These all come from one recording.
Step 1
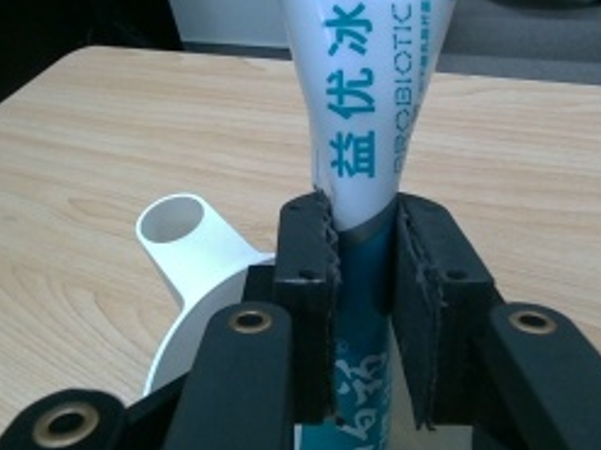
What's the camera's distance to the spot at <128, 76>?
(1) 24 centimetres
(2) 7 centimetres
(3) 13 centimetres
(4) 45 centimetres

4

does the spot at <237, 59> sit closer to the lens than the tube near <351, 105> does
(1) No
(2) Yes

1

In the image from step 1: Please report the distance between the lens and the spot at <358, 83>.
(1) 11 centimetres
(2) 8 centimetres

2

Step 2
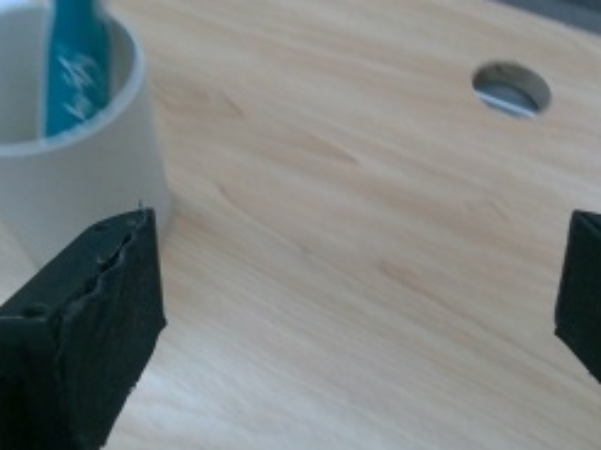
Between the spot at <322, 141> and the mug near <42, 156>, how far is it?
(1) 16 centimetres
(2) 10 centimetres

1

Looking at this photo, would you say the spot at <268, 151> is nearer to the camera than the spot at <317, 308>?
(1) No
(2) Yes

1

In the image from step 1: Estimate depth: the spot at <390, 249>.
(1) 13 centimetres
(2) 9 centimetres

2

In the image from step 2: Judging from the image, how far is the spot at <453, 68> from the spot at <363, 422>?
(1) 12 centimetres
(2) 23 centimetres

2

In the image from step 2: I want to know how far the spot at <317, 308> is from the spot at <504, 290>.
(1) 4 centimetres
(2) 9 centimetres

2

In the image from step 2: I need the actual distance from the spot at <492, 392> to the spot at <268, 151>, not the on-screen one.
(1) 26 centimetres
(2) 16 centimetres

2

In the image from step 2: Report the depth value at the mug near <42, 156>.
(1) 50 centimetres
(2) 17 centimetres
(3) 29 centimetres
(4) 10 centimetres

2

